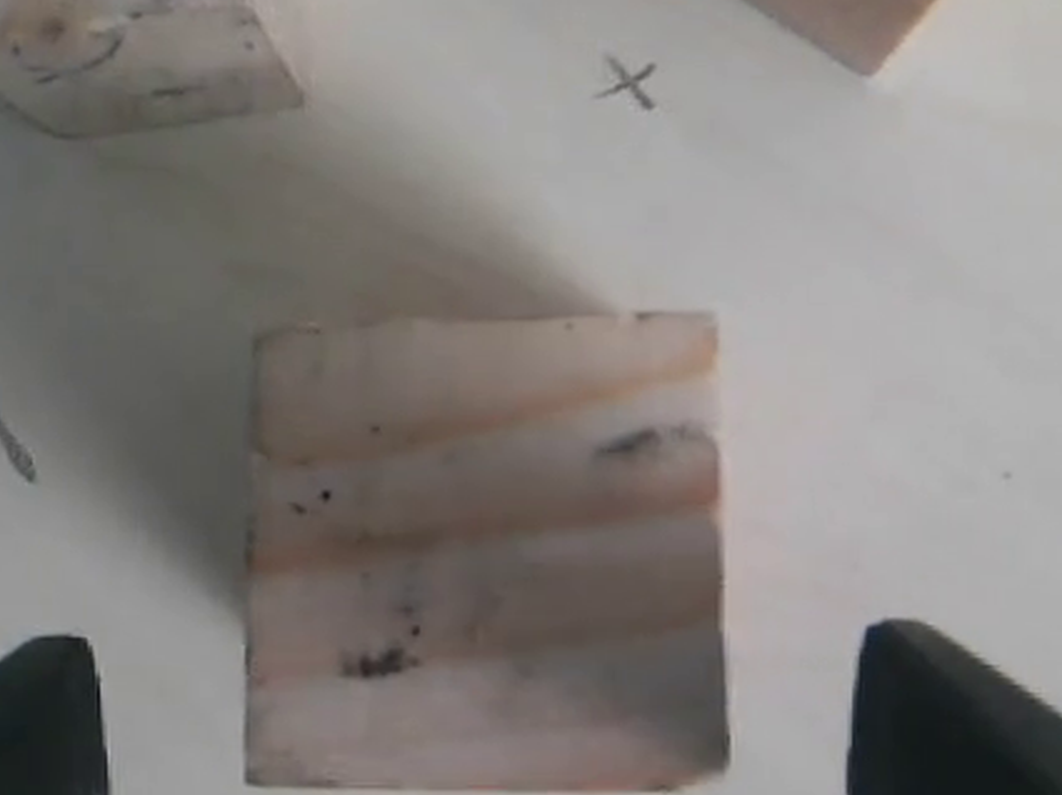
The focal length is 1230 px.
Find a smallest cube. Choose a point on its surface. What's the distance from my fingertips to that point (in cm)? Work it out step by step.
Where the fingertips would meet: pixel (478, 724), depth: about 12.0 cm
Smallest cube: pixel (486, 538), depth: about 12.8 cm
Forward = object depth - fingertip depth = 12.8 - 12.0 = 0.8 cm
Right of the fingertips: about 0.1 cm
Down from the fingertips: about -1.7 cm
Straight-line distance = sqrt(forward^2 + right^2 + down^2) = sqrt(0.8^2 + 0.1^2 + (-1.7)^2) = 1.9 cm
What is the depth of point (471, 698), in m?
0.127
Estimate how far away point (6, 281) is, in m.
0.186
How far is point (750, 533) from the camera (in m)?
0.174
